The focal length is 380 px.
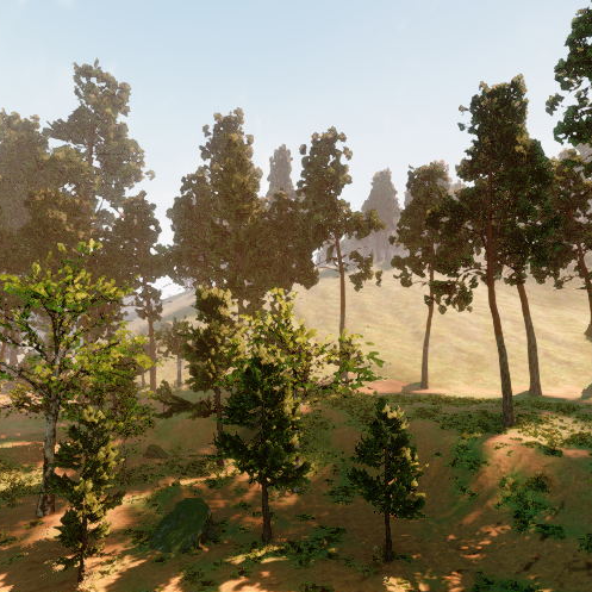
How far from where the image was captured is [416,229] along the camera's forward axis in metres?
40.9

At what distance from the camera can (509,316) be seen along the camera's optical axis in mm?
63400

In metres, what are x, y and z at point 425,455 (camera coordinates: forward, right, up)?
(22.88, 8.06, -9.88)

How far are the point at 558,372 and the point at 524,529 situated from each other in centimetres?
3542

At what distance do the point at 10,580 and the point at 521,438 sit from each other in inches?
1020

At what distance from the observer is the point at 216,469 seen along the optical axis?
27.2 metres

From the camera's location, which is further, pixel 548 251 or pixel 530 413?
pixel 548 251

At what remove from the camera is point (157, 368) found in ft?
239

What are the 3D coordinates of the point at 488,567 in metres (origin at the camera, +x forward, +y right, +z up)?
(13.83, 7.38, -10.35)

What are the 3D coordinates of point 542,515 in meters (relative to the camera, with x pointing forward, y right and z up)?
(16.42, 11.15, -9.89)

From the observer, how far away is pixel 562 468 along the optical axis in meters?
18.4

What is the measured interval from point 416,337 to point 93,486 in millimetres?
50294

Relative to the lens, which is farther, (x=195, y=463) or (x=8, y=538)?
(x=195, y=463)

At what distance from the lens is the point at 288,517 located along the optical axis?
62.7 feet

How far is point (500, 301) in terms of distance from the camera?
7138 centimetres

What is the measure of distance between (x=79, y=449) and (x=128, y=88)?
8145 cm

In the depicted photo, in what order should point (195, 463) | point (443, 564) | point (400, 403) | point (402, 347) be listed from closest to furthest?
point (443, 564) < point (195, 463) < point (400, 403) < point (402, 347)

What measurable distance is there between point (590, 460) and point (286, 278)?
117 feet

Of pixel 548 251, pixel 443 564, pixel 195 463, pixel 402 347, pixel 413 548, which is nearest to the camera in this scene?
pixel 443 564

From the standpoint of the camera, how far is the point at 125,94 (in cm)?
7732

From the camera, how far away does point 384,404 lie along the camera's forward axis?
53.2ft

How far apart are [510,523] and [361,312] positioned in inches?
2386

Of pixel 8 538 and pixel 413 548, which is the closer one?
pixel 413 548
